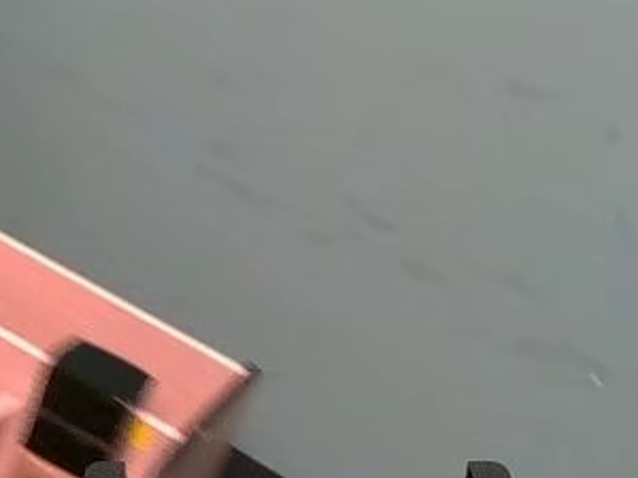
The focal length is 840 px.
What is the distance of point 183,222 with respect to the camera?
0.56 metres

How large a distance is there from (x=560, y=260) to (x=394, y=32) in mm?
160

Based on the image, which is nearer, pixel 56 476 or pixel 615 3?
pixel 56 476

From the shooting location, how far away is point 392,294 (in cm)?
51.9

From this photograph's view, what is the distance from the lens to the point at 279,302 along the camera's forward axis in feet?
1.79

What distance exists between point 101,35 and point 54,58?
0.04 m

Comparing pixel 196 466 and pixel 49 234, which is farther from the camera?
pixel 49 234

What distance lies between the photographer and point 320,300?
536mm

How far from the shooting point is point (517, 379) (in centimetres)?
50.6

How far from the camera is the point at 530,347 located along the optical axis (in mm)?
500

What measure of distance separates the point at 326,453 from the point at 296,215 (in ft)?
0.53

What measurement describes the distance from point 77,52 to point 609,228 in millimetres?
354

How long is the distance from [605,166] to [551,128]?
0.04m

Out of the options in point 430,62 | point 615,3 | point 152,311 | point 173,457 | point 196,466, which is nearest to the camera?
point 173,457

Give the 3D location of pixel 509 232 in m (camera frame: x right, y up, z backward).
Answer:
(0.108, 0.004, -0.489)

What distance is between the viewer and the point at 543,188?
47.8 centimetres

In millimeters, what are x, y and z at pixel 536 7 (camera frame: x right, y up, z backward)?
(117, 125, -458)

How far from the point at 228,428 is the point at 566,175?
238 mm

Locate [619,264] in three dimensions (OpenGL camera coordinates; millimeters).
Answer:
(165, -14, -474)

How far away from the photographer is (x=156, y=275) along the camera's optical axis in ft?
1.87

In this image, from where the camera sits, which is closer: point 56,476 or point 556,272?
point 56,476

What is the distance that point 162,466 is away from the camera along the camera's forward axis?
0.30m

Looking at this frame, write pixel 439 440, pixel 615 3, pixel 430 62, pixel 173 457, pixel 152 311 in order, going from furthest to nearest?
pixel 152 311, pixel 439 440, pixel 430 62, pixel 615 3, pixel 173 457
